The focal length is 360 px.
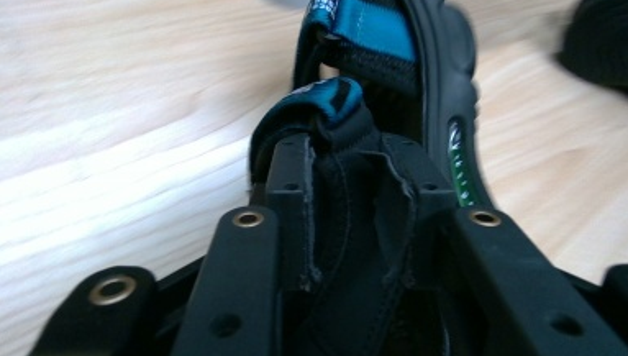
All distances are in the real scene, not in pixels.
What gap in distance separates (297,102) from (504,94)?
0.224m

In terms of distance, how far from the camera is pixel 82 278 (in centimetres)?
13.8

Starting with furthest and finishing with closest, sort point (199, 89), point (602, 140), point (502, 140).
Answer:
point (602, 140)
point (502, 140)
point (199, 89)

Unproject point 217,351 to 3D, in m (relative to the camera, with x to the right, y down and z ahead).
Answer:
(-0.013, 0.023, 0.048)

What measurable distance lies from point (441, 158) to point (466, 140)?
0.047ft

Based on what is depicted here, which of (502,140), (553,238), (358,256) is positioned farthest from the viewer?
(502,140)

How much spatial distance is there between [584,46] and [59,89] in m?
0.381

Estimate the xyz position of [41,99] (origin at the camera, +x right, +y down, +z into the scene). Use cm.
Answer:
(-12.6, -3.6, 16.5)

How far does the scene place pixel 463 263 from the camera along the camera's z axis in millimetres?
68

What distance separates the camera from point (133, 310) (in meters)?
0.059

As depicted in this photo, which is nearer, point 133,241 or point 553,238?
point 133,241

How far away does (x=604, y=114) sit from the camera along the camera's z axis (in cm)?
30.2

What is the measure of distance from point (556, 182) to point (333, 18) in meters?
0.205

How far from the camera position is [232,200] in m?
0.169

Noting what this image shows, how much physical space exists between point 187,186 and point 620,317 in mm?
155

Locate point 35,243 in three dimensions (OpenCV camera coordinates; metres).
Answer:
(-0.107, 0.025, 0.138)

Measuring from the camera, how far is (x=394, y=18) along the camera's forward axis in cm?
13.4

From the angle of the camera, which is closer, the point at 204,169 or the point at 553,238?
the point at 204,169

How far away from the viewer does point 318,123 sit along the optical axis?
110 mm

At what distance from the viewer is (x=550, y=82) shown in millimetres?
300

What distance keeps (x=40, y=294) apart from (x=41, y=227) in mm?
26

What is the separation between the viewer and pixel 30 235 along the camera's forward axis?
139 millimetres

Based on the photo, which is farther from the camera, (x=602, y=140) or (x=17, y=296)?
(x=602, y=140)
